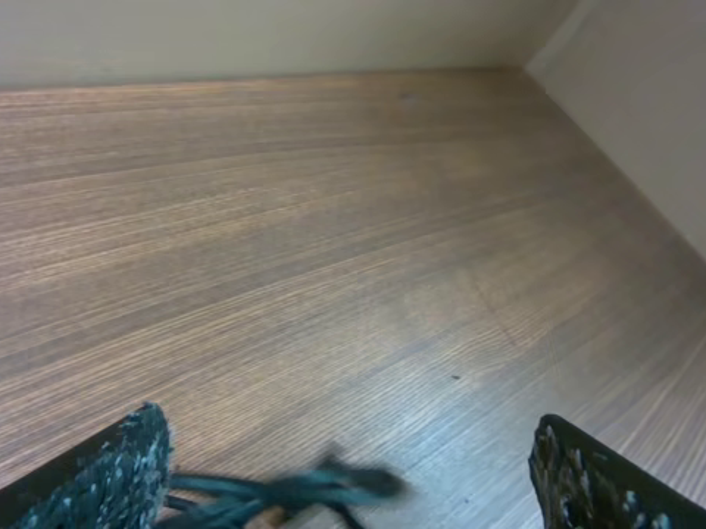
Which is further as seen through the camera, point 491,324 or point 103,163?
point 491,324

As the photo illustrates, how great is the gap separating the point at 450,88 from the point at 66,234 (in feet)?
1.77

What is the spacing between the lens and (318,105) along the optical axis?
1.734ft

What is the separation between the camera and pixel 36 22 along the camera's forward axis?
350mm

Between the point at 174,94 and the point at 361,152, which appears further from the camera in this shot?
the point at 361,152

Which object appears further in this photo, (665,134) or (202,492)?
(665,134)

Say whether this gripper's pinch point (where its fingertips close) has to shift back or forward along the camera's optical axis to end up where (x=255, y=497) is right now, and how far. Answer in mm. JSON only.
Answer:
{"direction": "forward", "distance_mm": 191}

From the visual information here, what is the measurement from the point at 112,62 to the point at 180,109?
6.5cm

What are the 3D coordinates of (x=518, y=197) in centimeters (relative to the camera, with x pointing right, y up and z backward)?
(20.9, 8.4, -59.8)

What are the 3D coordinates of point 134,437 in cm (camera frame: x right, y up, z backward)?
(-3.7, -2.9, -8.0)

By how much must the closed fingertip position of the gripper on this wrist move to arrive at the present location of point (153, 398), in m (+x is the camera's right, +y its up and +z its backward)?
(-0.123, -0.049, -0.199)

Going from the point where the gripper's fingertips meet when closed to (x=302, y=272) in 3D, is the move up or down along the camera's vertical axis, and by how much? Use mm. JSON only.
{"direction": "up", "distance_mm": 27}

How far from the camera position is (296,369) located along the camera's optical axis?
1.128 feet

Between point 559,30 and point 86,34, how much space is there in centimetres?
72.8

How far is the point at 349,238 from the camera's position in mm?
437

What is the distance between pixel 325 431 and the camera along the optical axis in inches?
12.90

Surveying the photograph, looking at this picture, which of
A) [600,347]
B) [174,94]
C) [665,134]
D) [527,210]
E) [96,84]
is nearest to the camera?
[96,84]

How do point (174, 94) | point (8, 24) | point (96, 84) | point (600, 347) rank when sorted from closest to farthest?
1. point (8, 24)
2. point (96, 84)
3. point (174, 94)
4. point (600, 347)

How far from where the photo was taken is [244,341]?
34.0 cm

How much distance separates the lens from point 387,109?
0.58m

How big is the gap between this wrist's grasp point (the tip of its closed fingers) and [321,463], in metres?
0.24

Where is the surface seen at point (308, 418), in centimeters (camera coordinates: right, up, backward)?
(-3.1, -10.6, -32.8)

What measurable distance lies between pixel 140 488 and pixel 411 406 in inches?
11.93

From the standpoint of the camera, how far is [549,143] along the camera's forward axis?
0.72 m

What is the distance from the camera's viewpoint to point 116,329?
30.8 cm

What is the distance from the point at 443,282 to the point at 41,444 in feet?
1.09

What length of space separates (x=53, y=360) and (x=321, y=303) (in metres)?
0.18
